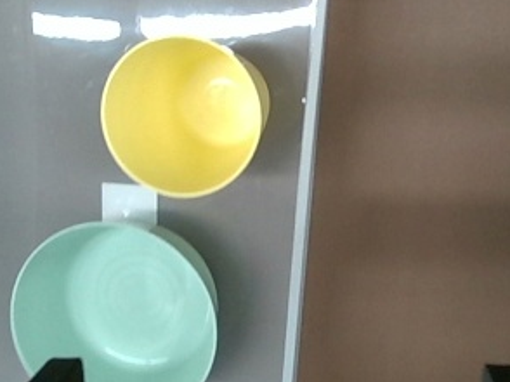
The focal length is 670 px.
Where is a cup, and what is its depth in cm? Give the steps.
Location: (120, 296)
Opposite edges: (11, 323), (215, 323)
Size in the image = 215 − 11 = 204 px
True size ≈ 11.6 cm
Depth = focal length × true size / size in the image = 670 × 11.6 / 204 = 38.1 cm
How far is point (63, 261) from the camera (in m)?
0.407
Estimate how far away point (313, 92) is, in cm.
29.3
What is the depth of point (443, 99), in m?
0.385
